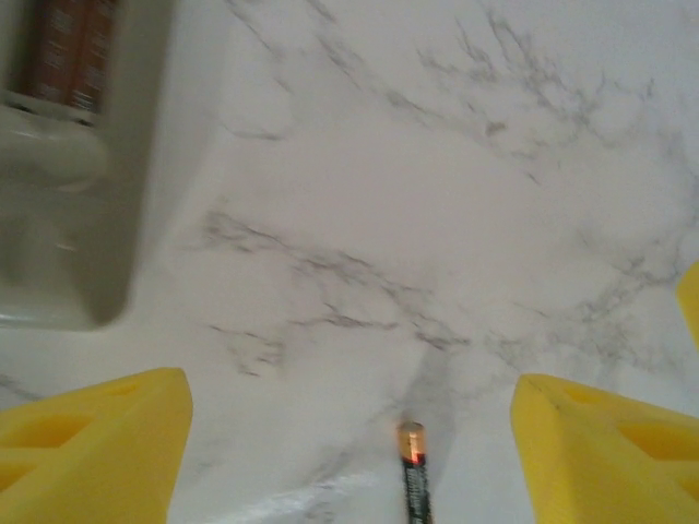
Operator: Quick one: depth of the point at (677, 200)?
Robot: 28.5 centimeters
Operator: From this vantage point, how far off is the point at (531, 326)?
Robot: 21.3 centimeters
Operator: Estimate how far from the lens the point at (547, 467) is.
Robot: 7.9 centimeters
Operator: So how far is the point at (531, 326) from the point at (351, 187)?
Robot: 11.7 centimeters
